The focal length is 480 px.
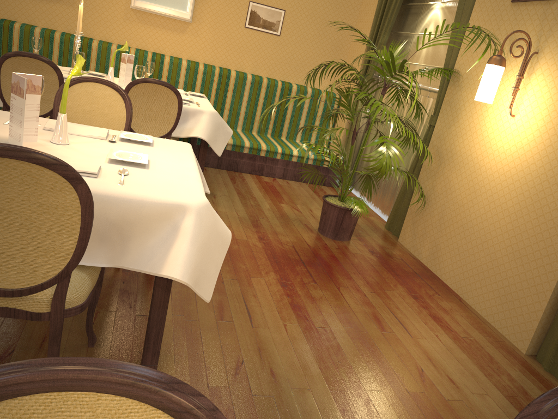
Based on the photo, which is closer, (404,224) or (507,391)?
(507,391)

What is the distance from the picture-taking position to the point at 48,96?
3477 mm

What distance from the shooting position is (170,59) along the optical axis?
5.42 metres

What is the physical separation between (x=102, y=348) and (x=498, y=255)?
8.07 feet

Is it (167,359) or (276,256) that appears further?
(276,256)

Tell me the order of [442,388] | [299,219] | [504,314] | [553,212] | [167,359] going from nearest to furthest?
[167,359], [442,388], [553,212], [504,314], [299,219]

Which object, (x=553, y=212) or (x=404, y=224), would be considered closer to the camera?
(x=553, y=212)

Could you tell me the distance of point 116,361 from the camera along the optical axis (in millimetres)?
554

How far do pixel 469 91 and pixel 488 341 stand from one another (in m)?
1.86

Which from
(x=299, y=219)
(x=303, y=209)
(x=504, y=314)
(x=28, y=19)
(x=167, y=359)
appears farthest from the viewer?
(x=28, y=19)

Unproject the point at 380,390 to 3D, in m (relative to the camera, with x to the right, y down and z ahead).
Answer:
(0.46, 0.82, 2.20)

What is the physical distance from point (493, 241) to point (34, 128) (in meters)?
2.78

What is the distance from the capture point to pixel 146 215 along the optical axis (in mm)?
1687

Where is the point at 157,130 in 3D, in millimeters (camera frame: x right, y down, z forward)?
(-933, -607, 3701)

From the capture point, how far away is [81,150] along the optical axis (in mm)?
2039

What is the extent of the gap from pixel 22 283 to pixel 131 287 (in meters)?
1.15

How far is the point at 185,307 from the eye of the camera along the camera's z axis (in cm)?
249

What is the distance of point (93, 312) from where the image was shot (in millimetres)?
1967

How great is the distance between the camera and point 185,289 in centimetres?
266

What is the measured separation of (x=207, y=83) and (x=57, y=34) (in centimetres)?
163

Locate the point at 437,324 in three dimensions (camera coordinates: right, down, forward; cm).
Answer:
(97, 70, 295)

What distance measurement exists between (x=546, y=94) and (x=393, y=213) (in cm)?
181

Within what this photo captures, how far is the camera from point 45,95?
11.4 ft
